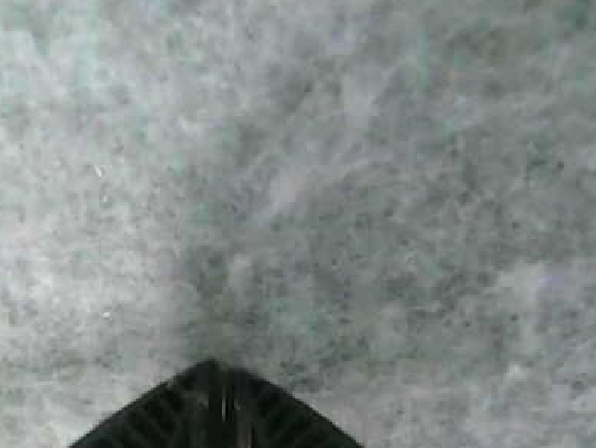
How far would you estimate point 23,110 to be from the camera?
10.6cm

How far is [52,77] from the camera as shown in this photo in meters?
0.104

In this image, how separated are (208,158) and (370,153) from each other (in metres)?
0.025

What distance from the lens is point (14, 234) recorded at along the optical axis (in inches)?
4.39

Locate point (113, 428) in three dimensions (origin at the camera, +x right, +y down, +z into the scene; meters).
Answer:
(-0.027, 0.030, 0.100)

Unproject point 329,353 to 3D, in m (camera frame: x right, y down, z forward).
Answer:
(0.005, 0.022, 0.117)

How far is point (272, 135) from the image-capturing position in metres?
0.108

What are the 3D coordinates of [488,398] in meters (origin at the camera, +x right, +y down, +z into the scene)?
(0.033, 0.030, 0.120)

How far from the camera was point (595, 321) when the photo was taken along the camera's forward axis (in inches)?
4.61

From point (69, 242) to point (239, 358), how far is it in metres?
0.034

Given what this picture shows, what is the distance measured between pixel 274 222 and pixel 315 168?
11mm

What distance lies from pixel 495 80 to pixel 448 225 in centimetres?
2.3

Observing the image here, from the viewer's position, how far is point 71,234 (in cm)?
11.2

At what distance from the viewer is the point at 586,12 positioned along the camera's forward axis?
0.103 metres

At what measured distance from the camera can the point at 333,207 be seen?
111 millimetres

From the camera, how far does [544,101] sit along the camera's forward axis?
10.7cm

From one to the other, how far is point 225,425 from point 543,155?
0.215ft

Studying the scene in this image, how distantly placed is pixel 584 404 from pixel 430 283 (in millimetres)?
36
